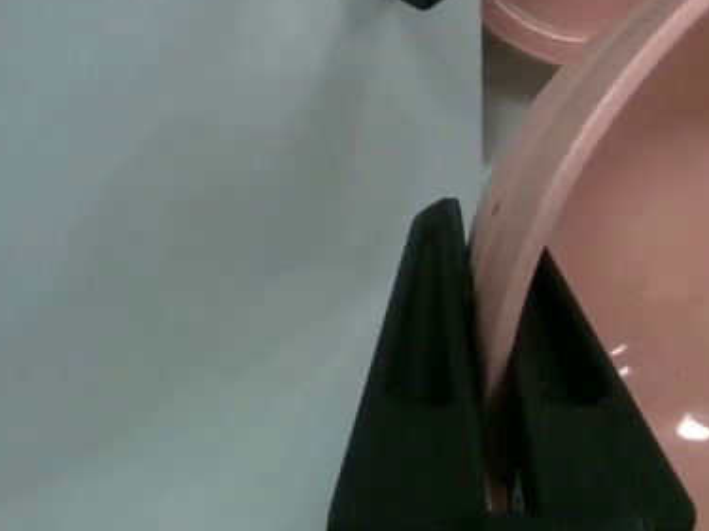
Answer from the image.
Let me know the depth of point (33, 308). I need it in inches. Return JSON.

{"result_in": 5.7}

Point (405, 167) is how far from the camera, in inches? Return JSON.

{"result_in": 8.0}

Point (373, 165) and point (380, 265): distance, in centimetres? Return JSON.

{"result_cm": 4.9}

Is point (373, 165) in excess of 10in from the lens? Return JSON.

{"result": false}

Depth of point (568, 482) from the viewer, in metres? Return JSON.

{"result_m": 0.065}

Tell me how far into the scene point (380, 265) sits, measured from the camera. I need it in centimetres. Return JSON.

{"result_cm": 22.9}

